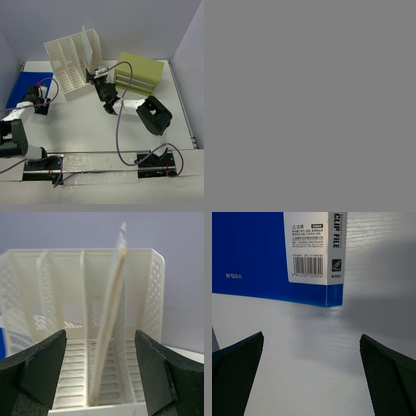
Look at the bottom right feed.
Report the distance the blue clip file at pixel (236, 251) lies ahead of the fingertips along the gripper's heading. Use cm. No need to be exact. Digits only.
9

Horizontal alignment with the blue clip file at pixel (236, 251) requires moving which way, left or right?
left

